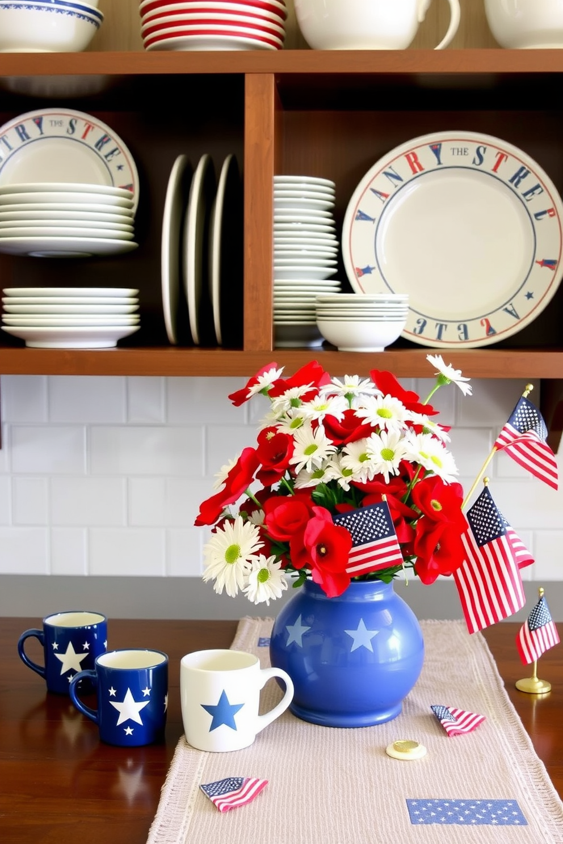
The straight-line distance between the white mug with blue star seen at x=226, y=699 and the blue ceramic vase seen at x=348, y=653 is 0.15 m.
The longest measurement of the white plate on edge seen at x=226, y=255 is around 0.28 m.
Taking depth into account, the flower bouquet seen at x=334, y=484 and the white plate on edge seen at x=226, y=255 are 0.60 m apart.
